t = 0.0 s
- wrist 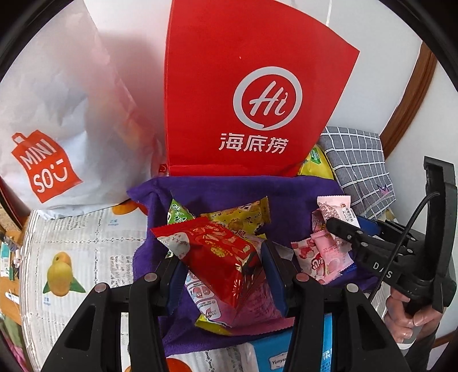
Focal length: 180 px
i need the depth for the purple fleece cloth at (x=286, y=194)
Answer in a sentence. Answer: That's 11 inches.
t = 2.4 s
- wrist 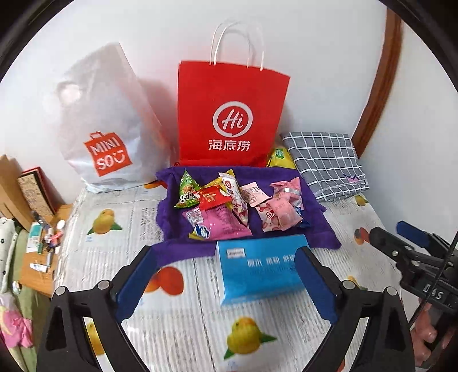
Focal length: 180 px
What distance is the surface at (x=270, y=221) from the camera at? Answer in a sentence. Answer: It's about 13 inches away.
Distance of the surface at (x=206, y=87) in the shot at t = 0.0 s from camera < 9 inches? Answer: yes
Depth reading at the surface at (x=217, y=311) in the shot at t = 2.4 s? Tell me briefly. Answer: Somewhere near 9 inches.
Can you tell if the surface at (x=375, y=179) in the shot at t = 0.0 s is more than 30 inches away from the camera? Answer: no
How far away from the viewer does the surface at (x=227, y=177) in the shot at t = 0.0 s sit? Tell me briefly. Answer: 10 inches from the camera.
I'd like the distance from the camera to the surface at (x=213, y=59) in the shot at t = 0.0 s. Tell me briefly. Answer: About 5 inches from the camera.
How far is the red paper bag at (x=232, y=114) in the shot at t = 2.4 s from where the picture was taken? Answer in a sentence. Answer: I'd say 13 inches.
